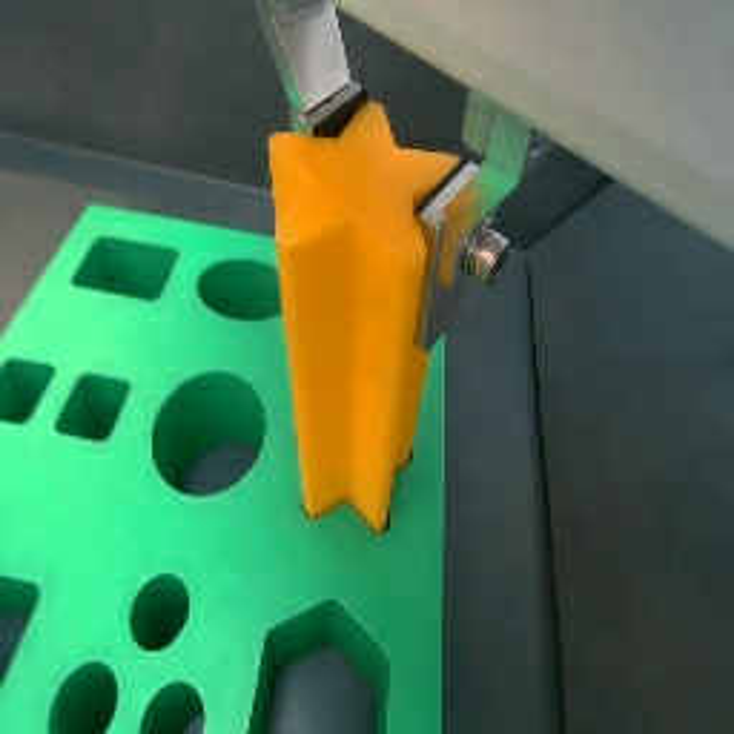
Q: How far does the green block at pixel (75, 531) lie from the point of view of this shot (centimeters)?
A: ~18.5 centimeters
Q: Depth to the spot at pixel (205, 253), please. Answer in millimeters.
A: ~271 millimeters
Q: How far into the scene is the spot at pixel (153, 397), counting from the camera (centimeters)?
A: ~22.0 centimeters
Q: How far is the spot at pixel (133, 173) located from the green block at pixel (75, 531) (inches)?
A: ~11.1 inches
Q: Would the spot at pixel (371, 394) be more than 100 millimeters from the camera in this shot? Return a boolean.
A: true
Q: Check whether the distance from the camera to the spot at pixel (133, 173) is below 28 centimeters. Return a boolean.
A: false
